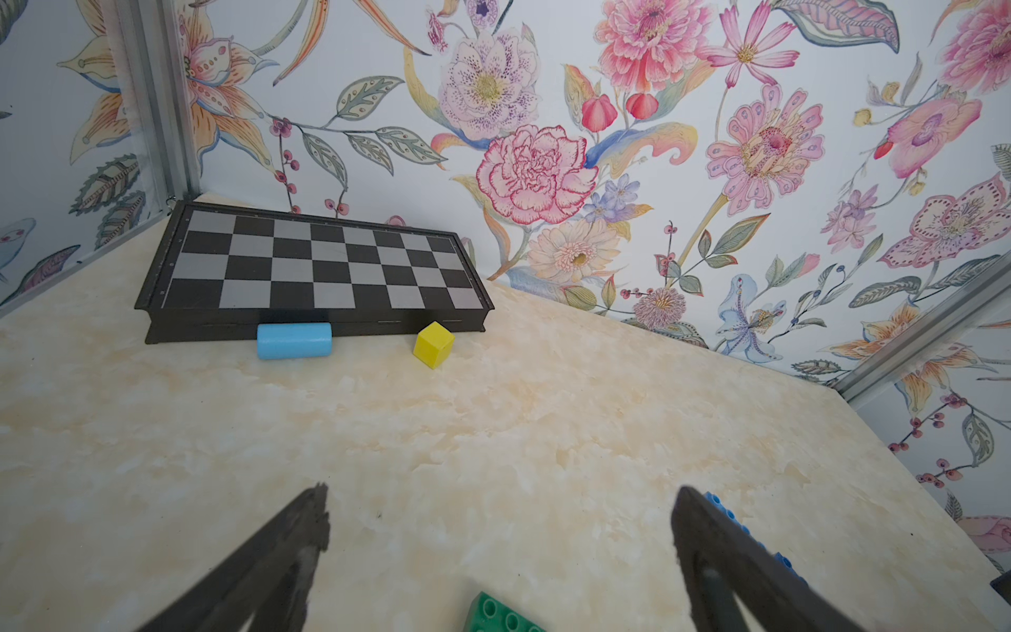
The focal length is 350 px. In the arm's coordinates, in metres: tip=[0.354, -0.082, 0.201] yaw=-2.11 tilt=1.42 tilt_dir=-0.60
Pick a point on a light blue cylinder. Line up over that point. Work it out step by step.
Light blue cylinder: pixel (293, 340)
Spot straight below the gripper: below the image
Gap right in the image ≈ -0.133 m
Gap up in the image ≈ 0.189 m
Image right, in the arm's axes = (cos(yaw), sin(yaw)) = (cos(-2.11), sin(-2.11)) = (-0.513, -0.858)
Image up, in the arm's axes = (-sin(yaw), cos(yaw)) = (0.858, -0.513)
Move = gap right * image right + gap up * image up = -0.133 * (-0.513, -0.858) + 0.189 * (0.858, -0.513) = (0.230, 0.017) m
Goal = tip + move = (0.354, -0.082) + (0.230, 0.017) = (0.584, -0.065) m
Length of the move = sqrt(0.230^2 + 0.017^2) = 0.231 m
Lined up to begin with (within 0.02 m)? 0.231 >= 0.02, so no
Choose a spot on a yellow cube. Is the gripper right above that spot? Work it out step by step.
Yellow cube: pixel (433, 344)
Spot straight below the gripper: below the image
Gap right in the image ≈ -0.014 m
Gap up in the image ≈ 0.224 m
Image right, in the arm's axes = (cos(yaw), sin(yaw)) = (cos(-2.11), sin(-2.11)) = (-0.513, -0.858)
Image up, in the arm's axes = (-sin(yaw), cos(yaw)) = (0.858, -0.513)
Move = gap right * image right + gap up * image up = -0.014 * (-0.513, -0.858) + 0.224 * (0.858, -0.513) = (0.199, -0.103) m
Goal = tip + move = (0.354, -0.082) + (0.199, -0.103) = (0.553, -0.185) m
Length of the move = sqrt(0.199^2 + (-0.103)^2) = 0.224 m
Lined up (within 0.02 m)? 0.224 >= 0.02, so no
